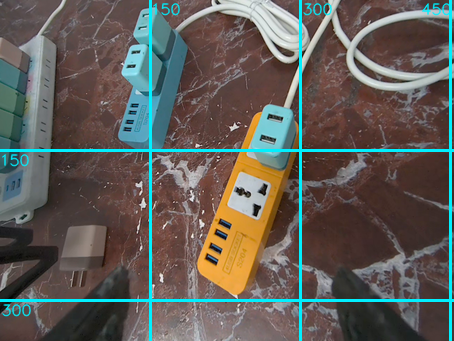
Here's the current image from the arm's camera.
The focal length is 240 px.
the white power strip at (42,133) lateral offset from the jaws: Left by 0.294 m
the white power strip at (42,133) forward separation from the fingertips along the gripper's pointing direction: 0.275 m
